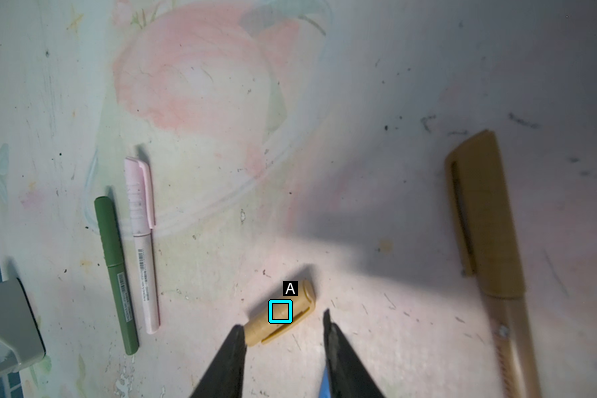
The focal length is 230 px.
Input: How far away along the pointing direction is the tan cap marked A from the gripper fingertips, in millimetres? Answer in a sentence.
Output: I'd say 30 millimeters.
